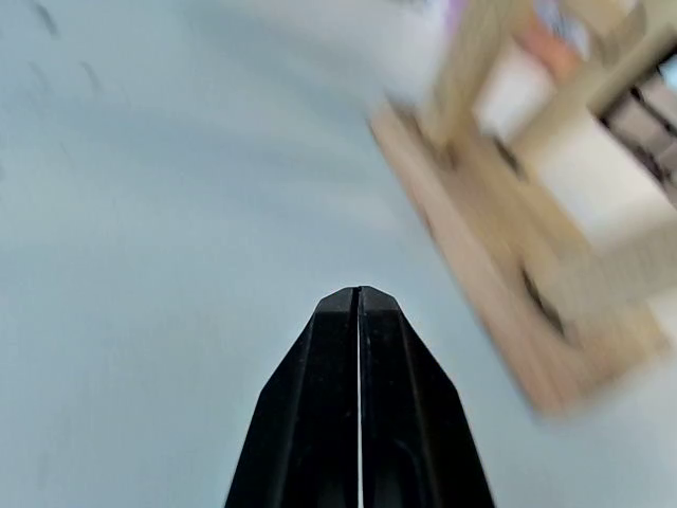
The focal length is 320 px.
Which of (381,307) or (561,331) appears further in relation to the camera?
(561,331)

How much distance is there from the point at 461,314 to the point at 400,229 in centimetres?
6.0

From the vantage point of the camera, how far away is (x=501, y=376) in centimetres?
15.7

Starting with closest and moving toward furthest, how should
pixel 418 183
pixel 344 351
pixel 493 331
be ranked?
pixel 344 351 < pixel 493 331 < pixel 418 183

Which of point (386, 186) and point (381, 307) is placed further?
point (386, 186)

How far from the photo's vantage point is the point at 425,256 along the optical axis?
0.609 ft

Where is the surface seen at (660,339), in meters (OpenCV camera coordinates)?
(0.202, 0.042, 0.207)

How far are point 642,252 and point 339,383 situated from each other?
0.502 feet

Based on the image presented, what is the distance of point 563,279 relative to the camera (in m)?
0.169

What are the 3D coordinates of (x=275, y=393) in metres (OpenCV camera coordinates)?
(-0.014, 0.022, 0.060)

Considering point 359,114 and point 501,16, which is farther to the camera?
point 359,114

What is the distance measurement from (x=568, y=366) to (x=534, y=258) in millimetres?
66

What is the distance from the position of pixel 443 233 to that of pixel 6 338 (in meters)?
0.191

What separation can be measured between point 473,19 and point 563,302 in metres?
0.162

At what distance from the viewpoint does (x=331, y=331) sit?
0.232 feet

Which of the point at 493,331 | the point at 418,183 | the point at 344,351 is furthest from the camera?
the point at 418,183

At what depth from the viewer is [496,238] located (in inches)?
7.70

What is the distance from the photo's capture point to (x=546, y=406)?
0.153 m

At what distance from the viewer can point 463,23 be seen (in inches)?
7.16

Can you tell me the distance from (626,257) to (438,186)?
10.3cm

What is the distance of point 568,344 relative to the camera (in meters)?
0.167

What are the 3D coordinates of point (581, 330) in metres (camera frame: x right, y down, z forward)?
(0.127, 0.030, 0.177)

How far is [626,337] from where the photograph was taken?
19.3cm
